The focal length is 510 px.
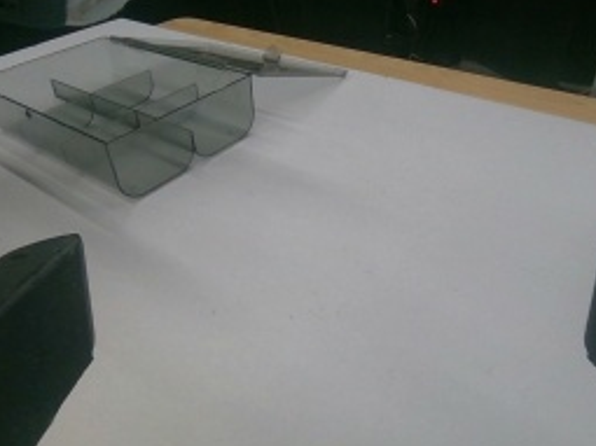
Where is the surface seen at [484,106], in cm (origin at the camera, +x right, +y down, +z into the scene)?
(14.8, -9.3, 40.8)

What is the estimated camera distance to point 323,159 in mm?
348

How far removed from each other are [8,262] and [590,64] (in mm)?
1871

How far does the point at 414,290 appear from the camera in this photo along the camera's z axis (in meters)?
0.245

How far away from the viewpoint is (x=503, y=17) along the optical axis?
1.775 m

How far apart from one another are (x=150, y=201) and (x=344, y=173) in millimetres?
125

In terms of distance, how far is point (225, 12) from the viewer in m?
1.555

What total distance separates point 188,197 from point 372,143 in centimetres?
13.8

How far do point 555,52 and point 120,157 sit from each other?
1749 millimetres

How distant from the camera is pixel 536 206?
0.971 ft

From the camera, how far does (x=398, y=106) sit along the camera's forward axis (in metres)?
0.414

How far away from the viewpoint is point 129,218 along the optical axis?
0.987 ft

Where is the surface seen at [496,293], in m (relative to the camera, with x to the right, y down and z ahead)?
(0.093, 0.033, 0.241)

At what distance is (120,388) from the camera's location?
204 mm

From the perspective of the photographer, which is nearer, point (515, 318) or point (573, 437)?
point (573, 437)

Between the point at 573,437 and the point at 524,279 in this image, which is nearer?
the point at 573,437

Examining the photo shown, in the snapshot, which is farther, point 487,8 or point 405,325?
point 487,8

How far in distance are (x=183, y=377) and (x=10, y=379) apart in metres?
0.149

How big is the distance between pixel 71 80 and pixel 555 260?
0.402 meters

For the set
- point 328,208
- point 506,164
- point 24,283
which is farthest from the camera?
point 506,164

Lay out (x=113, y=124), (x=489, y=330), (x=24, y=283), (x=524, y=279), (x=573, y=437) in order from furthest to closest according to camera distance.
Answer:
(x=113, y=124), (x=524, y=279), (x=489, y=330), (x=573, y=437), (x=24, y=283)

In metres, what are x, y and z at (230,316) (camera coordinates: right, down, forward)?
(-0.032, 0.043, 0.235)

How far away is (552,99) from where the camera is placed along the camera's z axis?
450 millimetres
